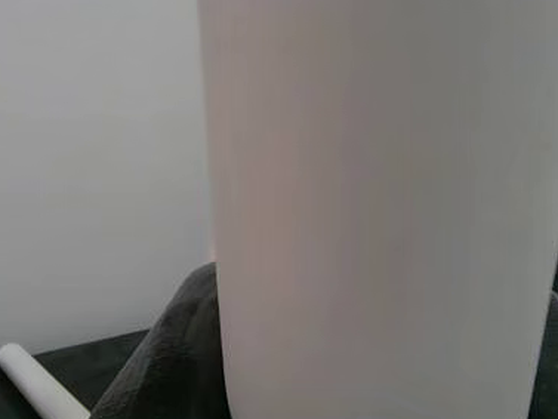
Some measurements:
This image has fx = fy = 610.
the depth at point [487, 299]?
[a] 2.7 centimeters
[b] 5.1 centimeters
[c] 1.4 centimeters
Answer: [b] 5.1 centimeters
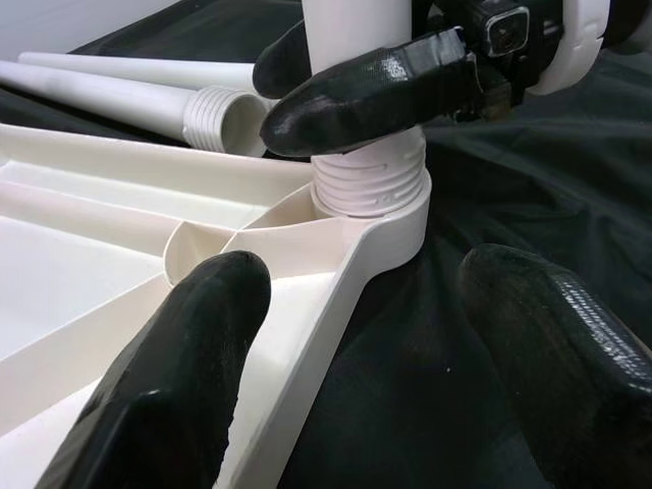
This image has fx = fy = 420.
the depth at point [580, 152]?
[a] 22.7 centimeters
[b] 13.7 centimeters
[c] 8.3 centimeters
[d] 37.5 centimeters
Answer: [a] 22.7 centimeters
